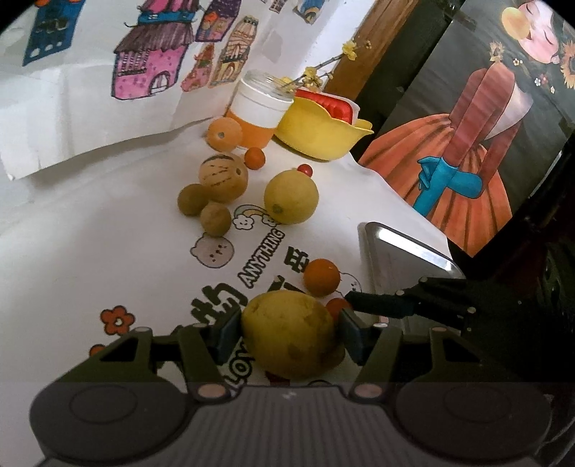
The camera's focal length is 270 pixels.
Say the depth of the spot at pixel [441, 332]. [centimeters] Digits only. 9.2
If you stretched a string from the spot at pixel [441, 332] straight to the spot at pixel [326, 123], how long would it be? [centimeters] Digits only. 36.8
How much farther away does the spot at pixel [323, 217] sit than the spot at pixel [91, 184]? [centimeters] Digits only. 15.3
distance from camera to the spot at pixel [429, 108]? [centimeters] Digits only. 64.7
Report the depth value at the spot at pixel [254, 67]. [centimeters] Digits only. 33.5
